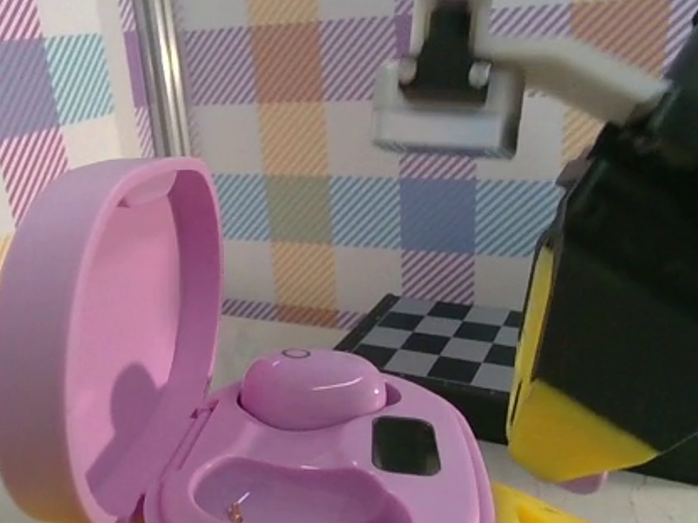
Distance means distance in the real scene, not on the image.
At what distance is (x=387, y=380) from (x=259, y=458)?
0.03 metres

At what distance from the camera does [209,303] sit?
106mm

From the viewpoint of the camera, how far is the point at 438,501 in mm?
71

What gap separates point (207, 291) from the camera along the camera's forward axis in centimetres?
10.5

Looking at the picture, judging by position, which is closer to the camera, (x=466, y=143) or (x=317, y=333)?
(x=466, y=143)

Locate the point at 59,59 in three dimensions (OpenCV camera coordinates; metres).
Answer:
(-0.300, -0.210, 0.675)

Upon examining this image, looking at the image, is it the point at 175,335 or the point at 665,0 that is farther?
the point at 665,0

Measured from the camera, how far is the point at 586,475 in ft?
0.58

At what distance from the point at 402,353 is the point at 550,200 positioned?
0.24 meters

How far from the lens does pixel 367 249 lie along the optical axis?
81.5 cm

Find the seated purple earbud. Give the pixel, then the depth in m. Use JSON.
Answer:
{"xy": [310, 385], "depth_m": 0.089}

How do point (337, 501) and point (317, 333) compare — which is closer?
point (337, 501)

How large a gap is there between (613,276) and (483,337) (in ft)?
1.62

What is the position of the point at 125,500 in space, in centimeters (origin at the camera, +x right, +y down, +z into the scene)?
(-2.5, 2.7, 7.2)

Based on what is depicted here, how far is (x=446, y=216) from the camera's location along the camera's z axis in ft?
2.51

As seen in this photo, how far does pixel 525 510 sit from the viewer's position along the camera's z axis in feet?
0.26

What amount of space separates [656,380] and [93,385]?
13.3cm

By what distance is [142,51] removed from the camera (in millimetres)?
795
